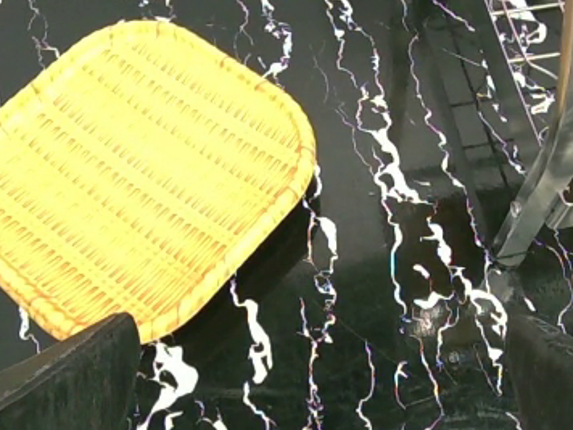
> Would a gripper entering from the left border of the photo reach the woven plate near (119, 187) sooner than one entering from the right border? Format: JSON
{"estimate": "yes"}
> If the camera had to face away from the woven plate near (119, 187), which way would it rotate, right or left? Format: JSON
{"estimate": "right"}
